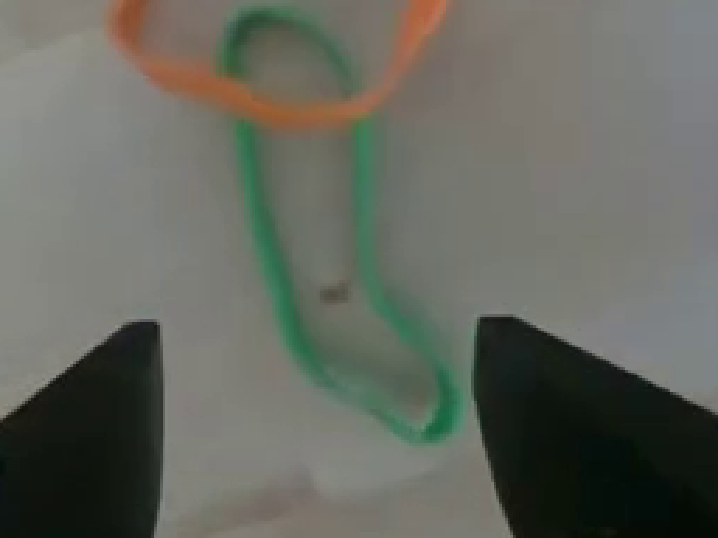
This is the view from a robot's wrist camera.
Question: Which is farther out, the surface at (579, 432) or the surface at (175, 26)?
[A] the surface at (579, 432)
[B] the surface at (175, 26)
Answer: B

Question: Which would the camera see as farther away: the surface at (694, 141) or the surface at (105, 418)?
[A] the surface at (105, 418)
[B] the surface at (694, 141)
Answer: B

Question: Could you estimate how far the surface at (60, 427) is from the camera?
[A] 1.6 inches
[B] 5.5 inches
[C] 3.0 inches
[D] 10.3 inches
Answer: C

Question: Estimate depth: the surface at (265, 225).
[A] 3.0 inches
[B] 5.8 inches
Answer: B

Question: Can you tell how far the surface at (186, 183) is from the camera?
[A] 5.7 inches
[B] 9.6 inches
Answer: A

Question: Can you measure the surface at (694, 141) to the surface at (60, 427)?
[A] 4.3 inches
[B] 2.0 inches
Answer: A

Question: Now find how far the surface at (186, 183) is from the surface at (105, 418).
[A] 2.8 inches
[B] 1.3 inches
[C] 4.0 inches
[D] 1.9 inches
Answer: A

